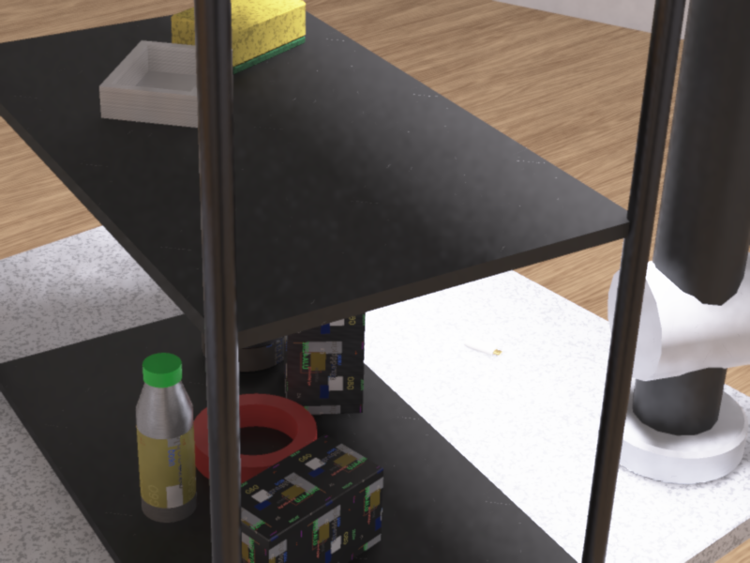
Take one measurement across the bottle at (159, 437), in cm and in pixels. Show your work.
Physical size ≈ 4.4 cm
Edges: (138, 439), (193, 436)
Apparent size = √((193 − 138)² + (439 − 436)²) = 55 px
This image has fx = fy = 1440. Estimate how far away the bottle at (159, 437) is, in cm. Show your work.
Depth = focal length × physical size / apparent size = 1440 × 4.4 / 55 = 115.2 cm
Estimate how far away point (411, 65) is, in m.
3.931
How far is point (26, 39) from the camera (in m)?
1.238
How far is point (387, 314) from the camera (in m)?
1.495
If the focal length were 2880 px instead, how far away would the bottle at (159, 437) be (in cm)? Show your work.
Depth = focal length × physical size / apparent size = 2880 × 4.4 / 55 = 230.4 cm
